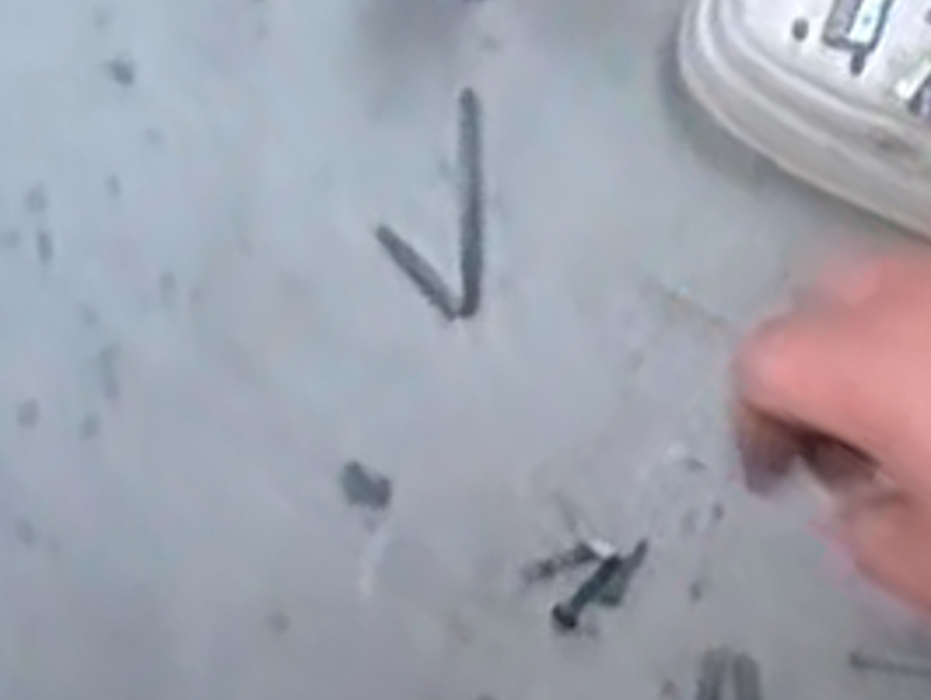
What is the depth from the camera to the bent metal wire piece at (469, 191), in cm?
96.4
